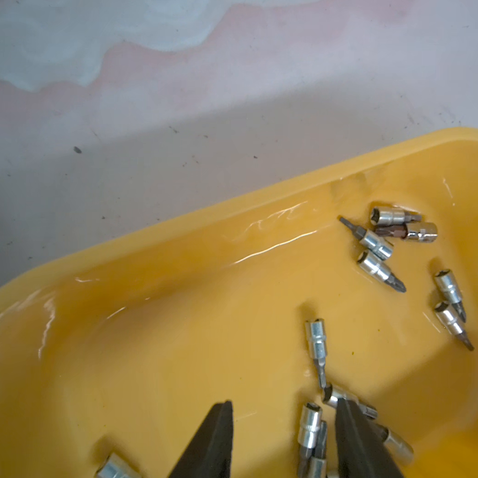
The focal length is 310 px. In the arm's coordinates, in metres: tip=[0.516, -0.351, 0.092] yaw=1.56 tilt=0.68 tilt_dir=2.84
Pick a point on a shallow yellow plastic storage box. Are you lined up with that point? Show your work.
Shallow yellow plastic storage box: at (93, 360)
Where the gripper would land, going straight down: (255, 373)
Offset right in the picture ≈ -0.075 m
Offset up in the picture ≈ 0.009 m
Picture right, in the arm's axes = (cos(yaw), sin(yaw)) = (cos(1.56), sin(1.56)) = (0.011, 1.000)
Picture up, in the arm's axes = (-sin(yaw), cos(yaw)) = (-1.000, 0.011)
Move = offset right × picture right + offset up × picture up = -0.075 × (0.011, 1.000) + 0.009 × (-1.000, 0.011) = (-0.010, -0.075) m
Goal = tip + move = (0.516, -0.351) + (-0.010, -0.075) = (0.506, -0.426) m
Distance to move = √((-0.010)² + (-0.075)²) = 0.076 m
Lined up (within 0.02 m)? 0.076 ≥ 0.02, so no
